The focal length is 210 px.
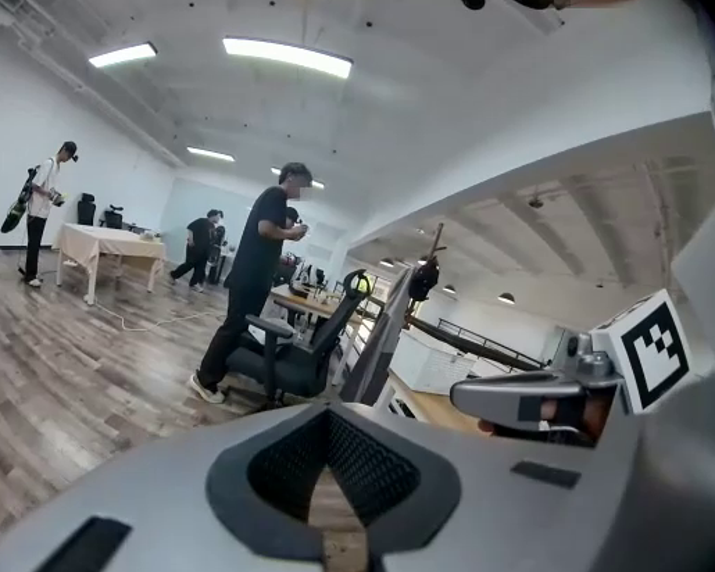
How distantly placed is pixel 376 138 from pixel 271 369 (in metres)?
3.99

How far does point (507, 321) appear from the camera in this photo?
6.23 meters

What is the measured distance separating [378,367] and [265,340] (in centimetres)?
78.3

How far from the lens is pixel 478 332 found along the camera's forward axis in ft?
23.39

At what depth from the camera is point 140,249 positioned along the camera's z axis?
5.857ft

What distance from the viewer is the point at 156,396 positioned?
2.794 feet

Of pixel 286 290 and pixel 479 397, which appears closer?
pixel 479 397

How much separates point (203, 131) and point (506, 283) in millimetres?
9802

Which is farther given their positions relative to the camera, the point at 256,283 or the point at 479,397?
the point at 256,283

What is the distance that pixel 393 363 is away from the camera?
3.291ft

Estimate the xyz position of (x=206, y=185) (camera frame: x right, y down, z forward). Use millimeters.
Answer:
(-3886, -2772, 4422)

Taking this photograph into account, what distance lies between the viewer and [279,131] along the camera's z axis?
3729 millimetres

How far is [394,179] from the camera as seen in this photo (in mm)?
3754

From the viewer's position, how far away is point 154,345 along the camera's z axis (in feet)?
4.21

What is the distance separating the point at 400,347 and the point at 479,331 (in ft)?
24.74

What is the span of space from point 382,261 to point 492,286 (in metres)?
3.97

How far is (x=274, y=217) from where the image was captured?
1.21m

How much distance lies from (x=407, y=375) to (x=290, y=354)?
75.4 cm

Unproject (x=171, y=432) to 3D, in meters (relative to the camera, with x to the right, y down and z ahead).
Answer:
(-0.982, 0.792, 0.704)

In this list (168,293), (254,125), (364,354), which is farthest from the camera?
(254,125)

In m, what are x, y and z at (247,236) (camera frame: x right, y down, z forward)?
(-0.674, -0.319, 1.183)

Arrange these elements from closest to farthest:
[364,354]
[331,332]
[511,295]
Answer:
1. [331,332]
2. [364,354]
3. [511,295]
